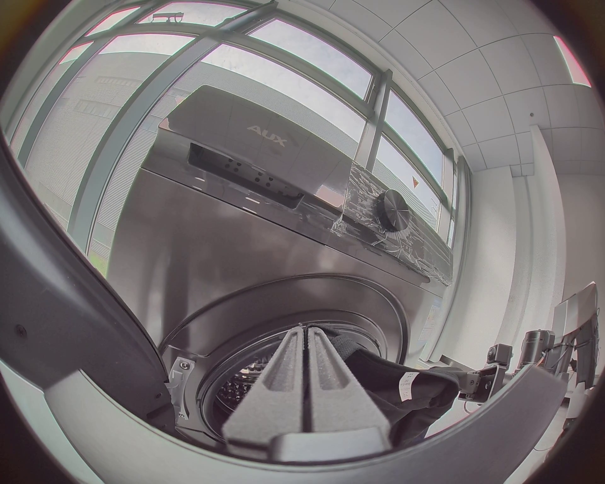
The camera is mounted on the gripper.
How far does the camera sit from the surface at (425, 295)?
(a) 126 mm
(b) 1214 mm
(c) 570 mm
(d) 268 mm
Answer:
d
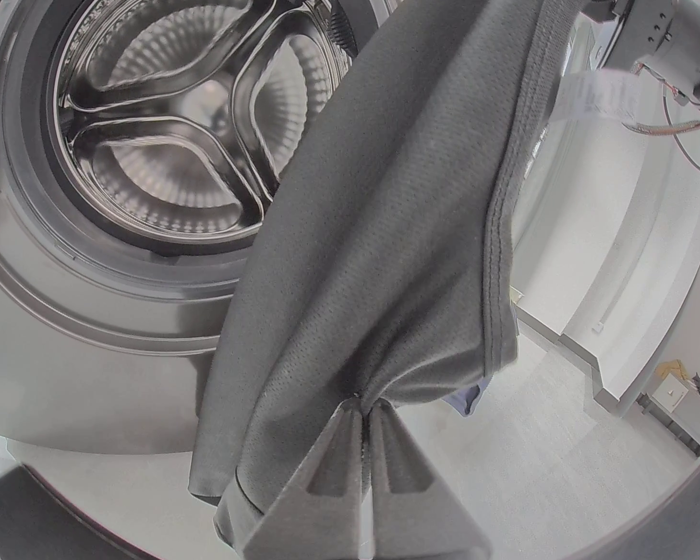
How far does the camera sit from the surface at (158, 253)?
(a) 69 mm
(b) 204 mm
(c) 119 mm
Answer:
b
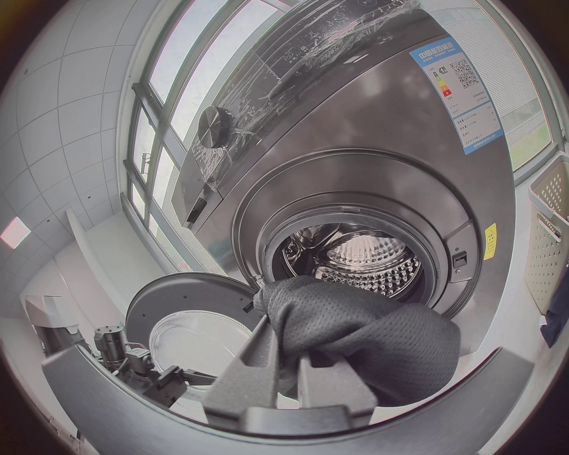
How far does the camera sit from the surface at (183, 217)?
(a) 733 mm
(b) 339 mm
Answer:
b
